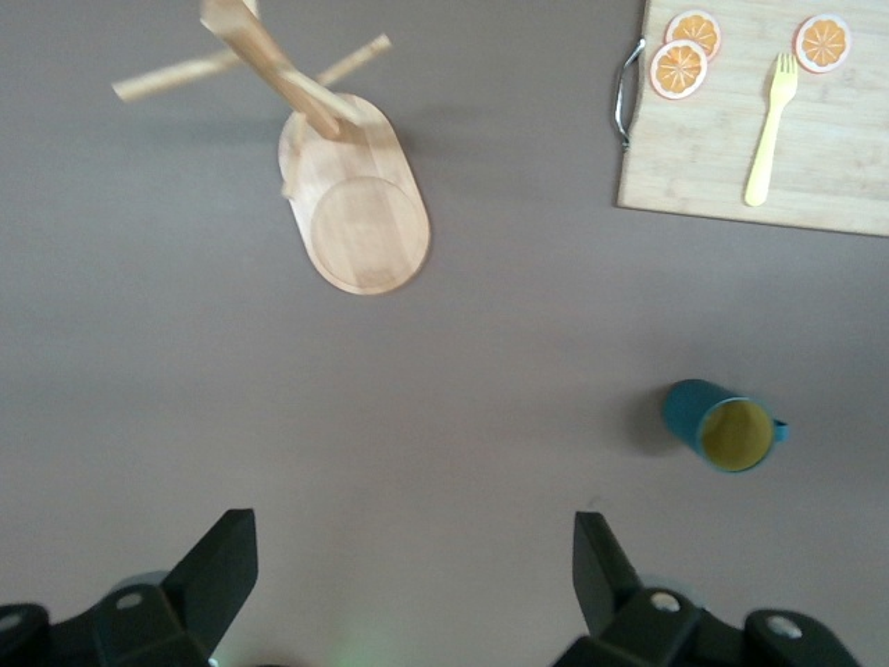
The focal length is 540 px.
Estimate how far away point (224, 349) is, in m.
0.620
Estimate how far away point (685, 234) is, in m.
0.609
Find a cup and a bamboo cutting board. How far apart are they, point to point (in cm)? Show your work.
Cup: pixel (724, 424), depth ≈ 59.8 cm
Bamboo cutting board: pixel (692, 146), depth ≈ 57.7 cm
Offset in the image plane ≈ 30.6 cm
Depth offset = 59.8 − 57.7 = 2.1 cm
Distance = √(offset in the image plane² + depth offset²) = √(30.6² + 2.1²) = 30.7 cm
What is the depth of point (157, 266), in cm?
60.4
